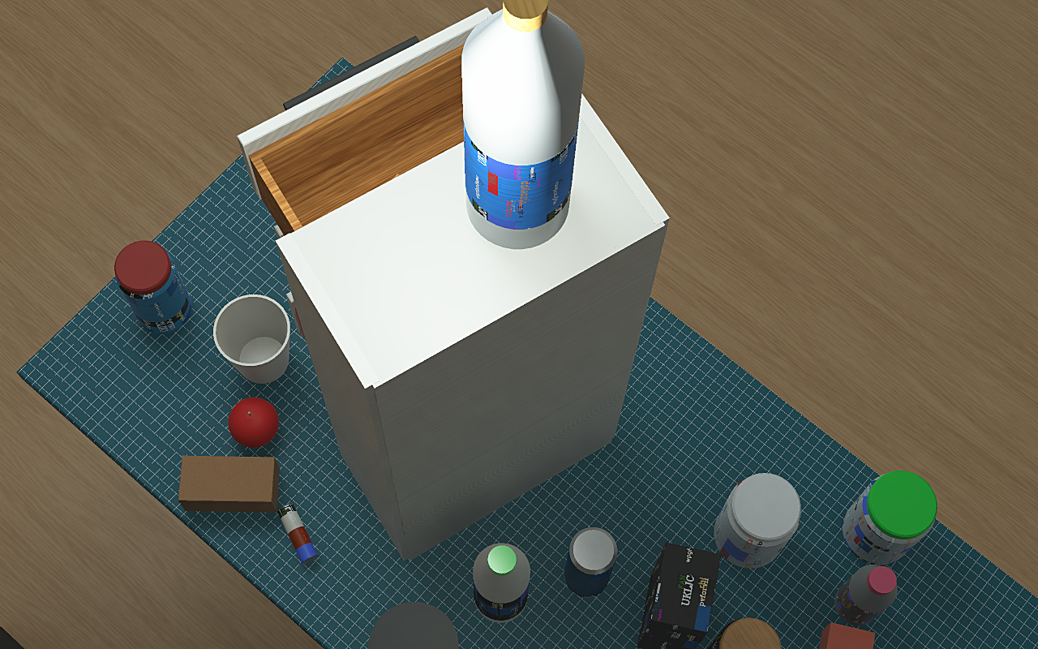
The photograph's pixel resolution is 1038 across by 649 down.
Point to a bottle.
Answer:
(521, 122)

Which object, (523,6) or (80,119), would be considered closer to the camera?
(523,6)

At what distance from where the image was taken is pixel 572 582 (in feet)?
5.95

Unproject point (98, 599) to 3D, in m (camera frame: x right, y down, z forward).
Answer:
(-0.663, 0.434, 2.499)

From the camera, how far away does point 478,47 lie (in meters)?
1.11

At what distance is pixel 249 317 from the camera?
191.7 cm

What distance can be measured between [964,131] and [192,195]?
137.0 centimetres

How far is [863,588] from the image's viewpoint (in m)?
1.76

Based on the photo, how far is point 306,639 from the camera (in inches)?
97.74

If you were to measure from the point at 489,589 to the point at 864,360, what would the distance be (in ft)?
3.80

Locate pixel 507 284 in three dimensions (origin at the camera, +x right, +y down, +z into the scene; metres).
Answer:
(-0.010, -0.033, 1.318)

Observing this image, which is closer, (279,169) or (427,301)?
(427,301)

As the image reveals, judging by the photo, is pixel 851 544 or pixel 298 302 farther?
pixel 851 544

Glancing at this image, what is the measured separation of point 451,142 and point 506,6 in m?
0.45

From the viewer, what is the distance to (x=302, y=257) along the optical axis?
132.3 centimetres

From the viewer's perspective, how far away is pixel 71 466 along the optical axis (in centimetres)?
257.7

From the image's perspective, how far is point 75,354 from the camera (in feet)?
6.42

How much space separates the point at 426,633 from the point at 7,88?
149.5cm
